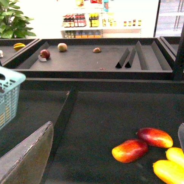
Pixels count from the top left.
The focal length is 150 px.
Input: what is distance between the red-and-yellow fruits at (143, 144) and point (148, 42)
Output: approximately 1195 mm
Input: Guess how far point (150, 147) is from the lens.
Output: approximately 524 mm
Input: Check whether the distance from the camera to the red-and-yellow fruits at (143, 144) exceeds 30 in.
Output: no
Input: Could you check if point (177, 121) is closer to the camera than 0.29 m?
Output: no
